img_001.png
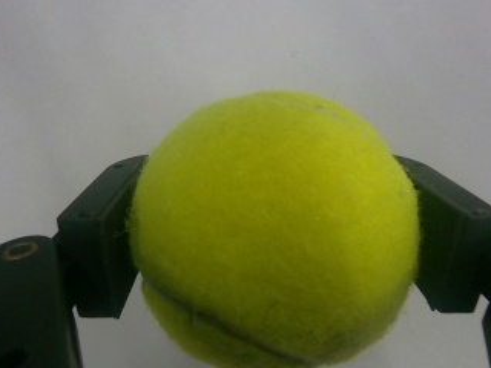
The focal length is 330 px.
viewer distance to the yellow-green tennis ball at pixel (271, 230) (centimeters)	6.4
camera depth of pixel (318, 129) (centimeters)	7.2
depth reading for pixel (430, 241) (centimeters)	8.4
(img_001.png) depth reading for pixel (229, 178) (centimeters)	6.7
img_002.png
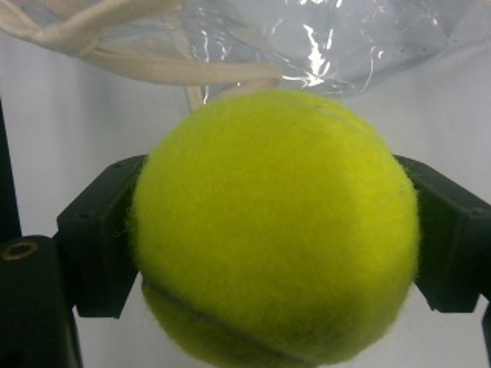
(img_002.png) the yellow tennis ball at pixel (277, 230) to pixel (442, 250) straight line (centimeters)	4.3
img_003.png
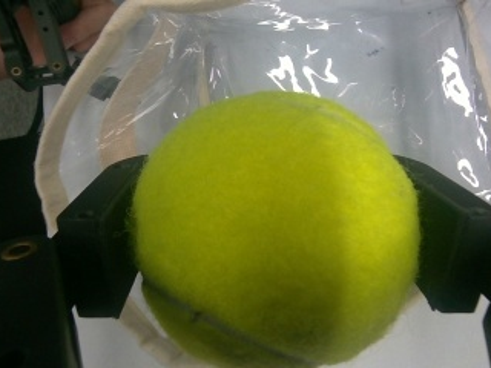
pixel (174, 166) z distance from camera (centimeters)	7.5
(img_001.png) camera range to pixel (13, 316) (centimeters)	5.3
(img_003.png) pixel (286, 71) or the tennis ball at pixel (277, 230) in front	tennis ball at pixel (277, 230)
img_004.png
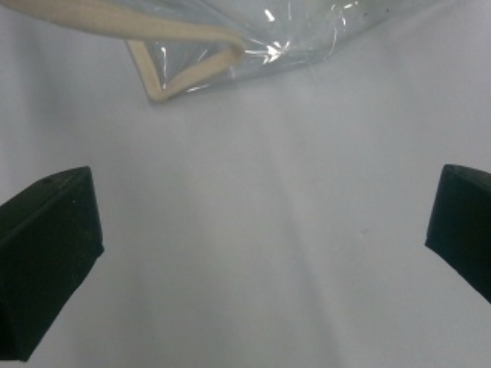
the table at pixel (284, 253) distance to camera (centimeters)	20.8
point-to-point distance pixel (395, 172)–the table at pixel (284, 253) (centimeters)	8.7
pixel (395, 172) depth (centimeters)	21.3
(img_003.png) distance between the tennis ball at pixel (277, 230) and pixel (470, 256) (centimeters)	4.6
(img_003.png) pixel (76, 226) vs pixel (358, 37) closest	pixel (76, 226)
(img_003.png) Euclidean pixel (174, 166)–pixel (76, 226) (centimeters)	2.4
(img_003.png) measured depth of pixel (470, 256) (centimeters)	7.5
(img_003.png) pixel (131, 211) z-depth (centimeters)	8.3
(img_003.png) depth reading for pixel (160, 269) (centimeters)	7.1
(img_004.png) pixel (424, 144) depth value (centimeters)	21.4
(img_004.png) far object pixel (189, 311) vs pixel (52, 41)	pixel (52, 41)
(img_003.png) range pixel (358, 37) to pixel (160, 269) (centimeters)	30.2
